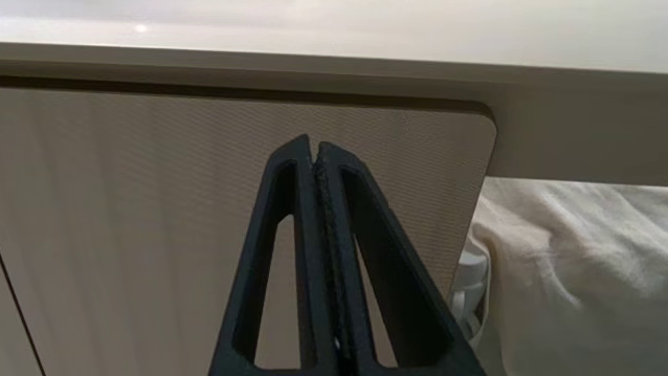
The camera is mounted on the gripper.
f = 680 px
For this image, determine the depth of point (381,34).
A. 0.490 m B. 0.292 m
A
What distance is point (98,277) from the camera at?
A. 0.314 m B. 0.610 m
B
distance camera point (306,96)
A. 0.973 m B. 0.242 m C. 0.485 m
C
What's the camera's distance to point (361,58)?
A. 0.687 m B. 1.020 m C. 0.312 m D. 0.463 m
D
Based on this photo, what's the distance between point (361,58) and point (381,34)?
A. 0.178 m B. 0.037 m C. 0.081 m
B
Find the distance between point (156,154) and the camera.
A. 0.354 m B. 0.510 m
B
